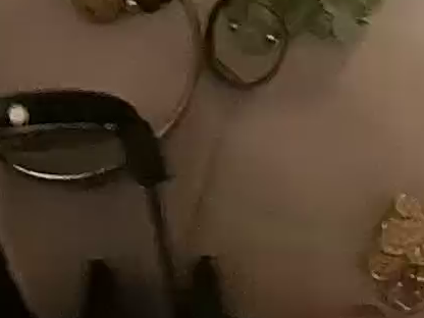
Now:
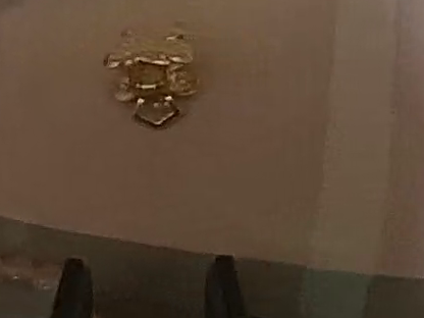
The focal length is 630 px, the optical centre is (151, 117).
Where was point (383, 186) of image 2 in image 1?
out of view
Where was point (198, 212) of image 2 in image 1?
out of view
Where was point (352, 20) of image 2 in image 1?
out of view
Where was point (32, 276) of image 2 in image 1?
out of view
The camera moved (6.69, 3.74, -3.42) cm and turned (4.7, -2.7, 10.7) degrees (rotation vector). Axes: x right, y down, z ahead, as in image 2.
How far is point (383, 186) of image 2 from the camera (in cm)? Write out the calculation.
In image 1: out of view, so can't triangulate
Depth by eye ≈ 13.8 cm
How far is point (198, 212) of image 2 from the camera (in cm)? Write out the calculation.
In image 1: out of view, so can't triangulate
Depth by eye ≈ 14.3 cm
